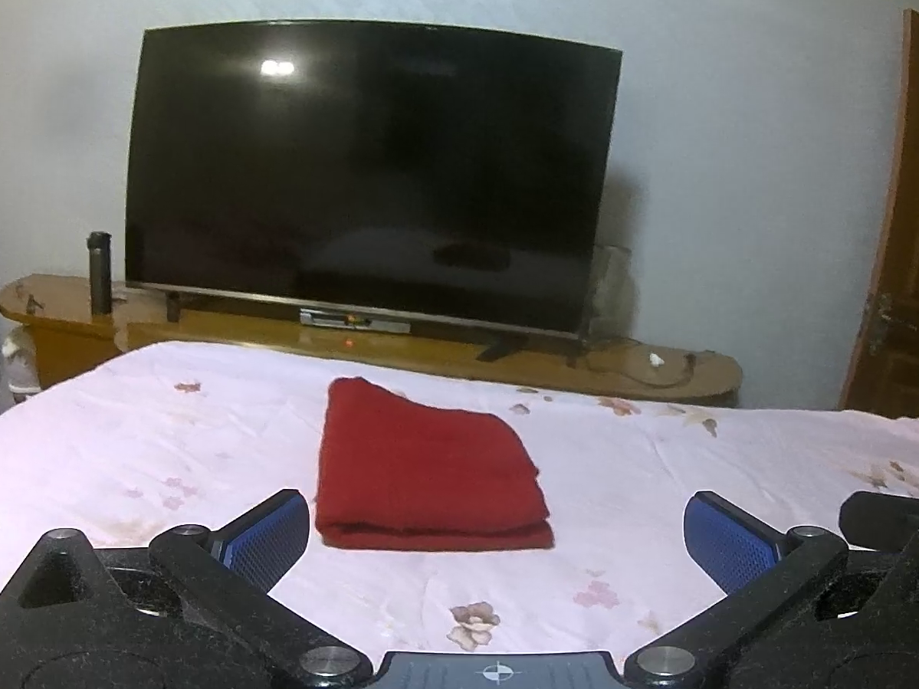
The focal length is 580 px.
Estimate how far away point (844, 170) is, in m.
1.526
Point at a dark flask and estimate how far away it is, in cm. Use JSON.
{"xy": [100, 273], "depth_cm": 120.8}
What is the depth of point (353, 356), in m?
1.253
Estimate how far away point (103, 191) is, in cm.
150.2
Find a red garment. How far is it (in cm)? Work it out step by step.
Pixel: (426, 469)
Endpoints: (318, 462), (538, 469)
Span in pixels = √((538 − 318)² + (469 − 462)²) = 220 px
Real span ≈ 22.6 cm
Depth = focal length × real span / span in pixels = 580 × 22.6 / 220 = 59.6 cm
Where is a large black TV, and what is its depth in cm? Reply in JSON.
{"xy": [369, 174], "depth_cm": 127.3}
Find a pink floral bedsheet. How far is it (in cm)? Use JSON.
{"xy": [116, 442], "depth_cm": 54.5}
